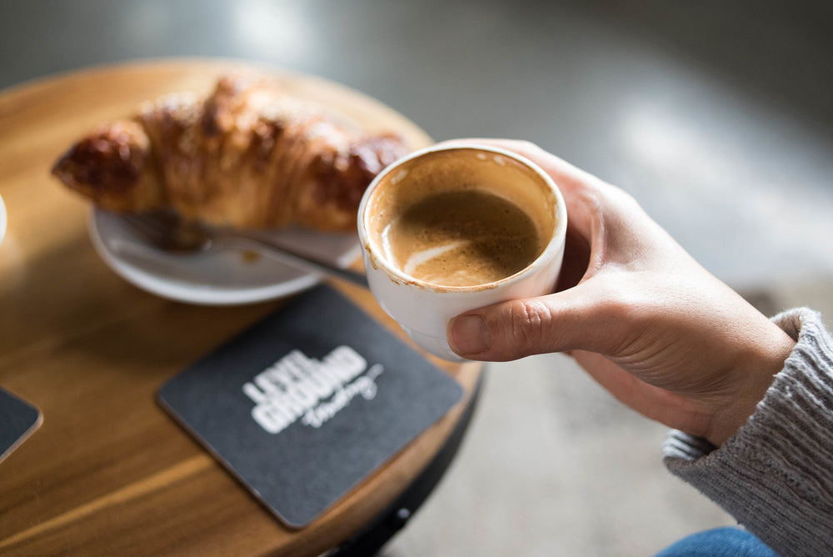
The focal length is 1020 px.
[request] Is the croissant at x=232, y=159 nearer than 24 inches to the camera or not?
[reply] Yep
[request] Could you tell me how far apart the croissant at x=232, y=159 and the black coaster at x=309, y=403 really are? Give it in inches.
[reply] 4.9
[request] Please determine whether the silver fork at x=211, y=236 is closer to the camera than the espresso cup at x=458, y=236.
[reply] Nope
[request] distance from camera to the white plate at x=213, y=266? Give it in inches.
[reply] 17.8
